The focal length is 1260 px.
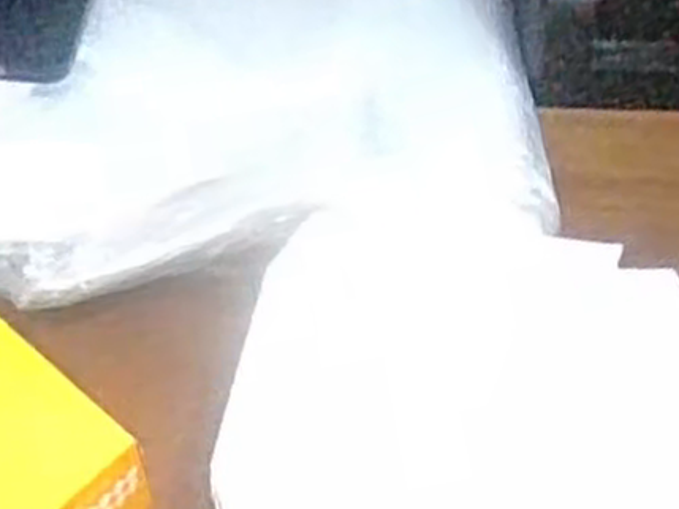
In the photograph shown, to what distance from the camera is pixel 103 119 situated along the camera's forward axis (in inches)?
23.53

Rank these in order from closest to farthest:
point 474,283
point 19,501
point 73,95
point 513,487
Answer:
point 19,501
point 513,487
point 474,283
point 73,95

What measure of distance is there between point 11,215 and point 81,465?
16.2cm

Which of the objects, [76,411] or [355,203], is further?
[355,203]

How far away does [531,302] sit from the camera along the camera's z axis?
21.00 inches

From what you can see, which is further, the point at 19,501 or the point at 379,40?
the point at 379,40

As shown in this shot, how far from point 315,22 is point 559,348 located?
224 mm

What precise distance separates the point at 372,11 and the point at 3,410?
0.312 metres

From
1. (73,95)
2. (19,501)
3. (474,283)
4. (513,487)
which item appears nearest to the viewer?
(19,501)

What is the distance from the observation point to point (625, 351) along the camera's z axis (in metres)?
0.521

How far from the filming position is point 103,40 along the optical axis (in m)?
0.631

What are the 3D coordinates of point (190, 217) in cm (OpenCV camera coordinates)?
(-6.4, -1.6, 53.9)

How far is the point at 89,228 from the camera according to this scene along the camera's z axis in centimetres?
54.5

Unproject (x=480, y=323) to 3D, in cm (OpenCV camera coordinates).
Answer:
(5.8, 2.9, 52.7)

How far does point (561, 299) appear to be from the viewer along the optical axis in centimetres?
53.4

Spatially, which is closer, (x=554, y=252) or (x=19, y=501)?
(x=19, y=501)

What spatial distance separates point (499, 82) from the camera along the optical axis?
0.620 m

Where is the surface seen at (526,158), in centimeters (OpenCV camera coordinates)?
(8.5, -4.4, 59.1)

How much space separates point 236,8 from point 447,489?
294 mm

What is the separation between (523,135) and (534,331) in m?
0.115

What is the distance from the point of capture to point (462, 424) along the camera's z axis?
0.493 meters

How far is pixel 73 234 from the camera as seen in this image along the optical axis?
0.544 m

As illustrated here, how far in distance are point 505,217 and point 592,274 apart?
4.9 centimetres
